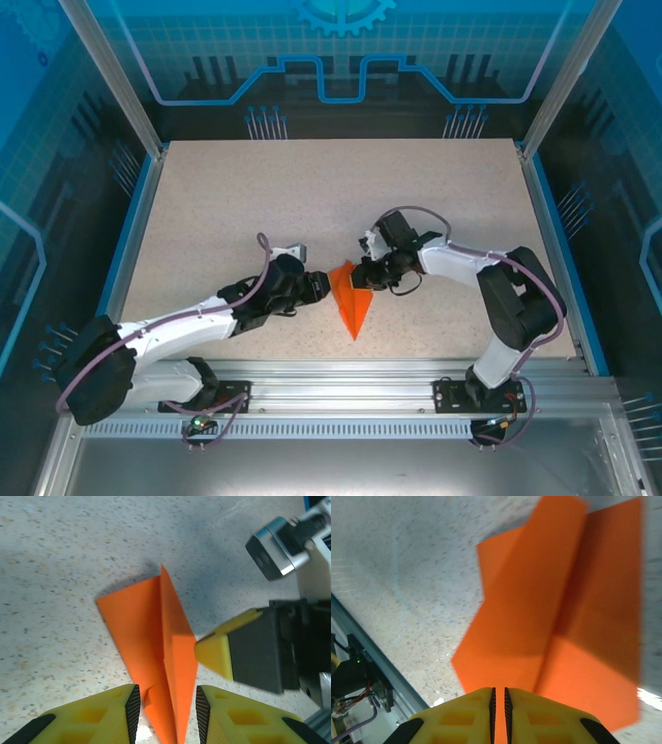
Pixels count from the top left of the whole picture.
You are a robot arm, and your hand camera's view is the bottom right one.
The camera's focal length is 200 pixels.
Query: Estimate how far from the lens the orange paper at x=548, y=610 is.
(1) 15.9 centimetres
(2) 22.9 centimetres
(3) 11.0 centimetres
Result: 3
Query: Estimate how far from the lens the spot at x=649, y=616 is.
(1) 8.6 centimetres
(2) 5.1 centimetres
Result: 1
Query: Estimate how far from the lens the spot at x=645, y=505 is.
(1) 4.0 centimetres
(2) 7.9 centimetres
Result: 2
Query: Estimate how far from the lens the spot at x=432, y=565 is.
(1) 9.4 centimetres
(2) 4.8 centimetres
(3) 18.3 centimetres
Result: 3
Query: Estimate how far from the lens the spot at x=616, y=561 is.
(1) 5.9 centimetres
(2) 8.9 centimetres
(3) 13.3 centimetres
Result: 2
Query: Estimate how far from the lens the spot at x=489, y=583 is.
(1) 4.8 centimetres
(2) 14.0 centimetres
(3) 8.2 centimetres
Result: 2
